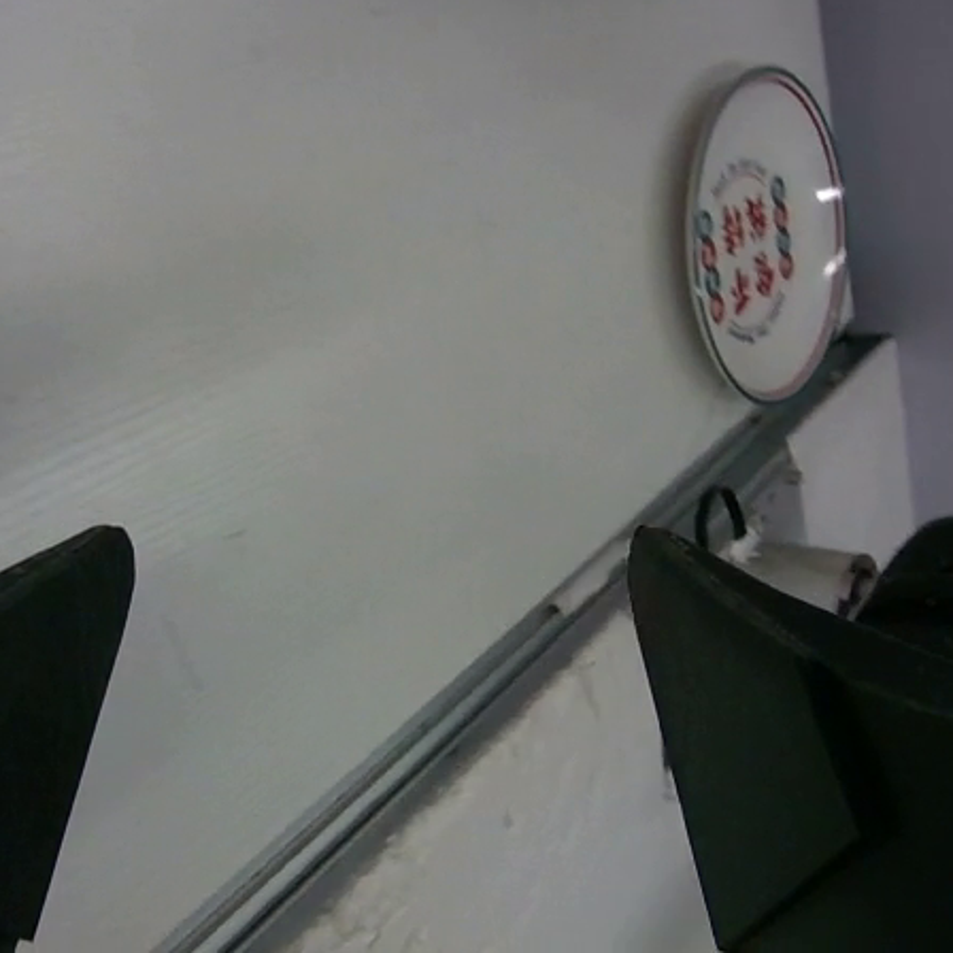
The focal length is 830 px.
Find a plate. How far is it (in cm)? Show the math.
Location: (766, 192)
Endpoints: (757, 69), (774, 400)
Size in the image = sqrt((774 - 757)^2 + (400 - 69)^2) = 331 px
True size: about 19.6 cm
Distance from the camera = focal length * true size / size in the image = 830 * 19.6 / 331 = 49.1 cm
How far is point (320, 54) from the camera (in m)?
0.29
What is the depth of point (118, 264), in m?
0.25
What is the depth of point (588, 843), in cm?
44.6
